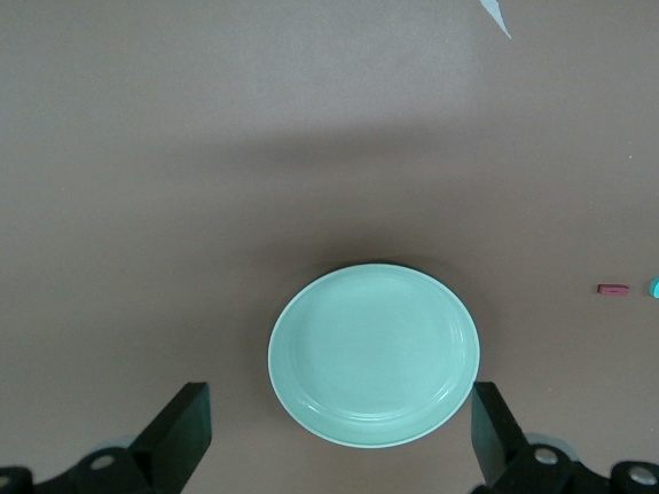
(1) If the gripper were to line up with the green plate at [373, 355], would it shift left or right?
Solution: right
(2) Along the line the hand is pointing, how far ahead of the fingertips does the green plate lie? I need it in centimetres. Number only.
Solution: 26.2
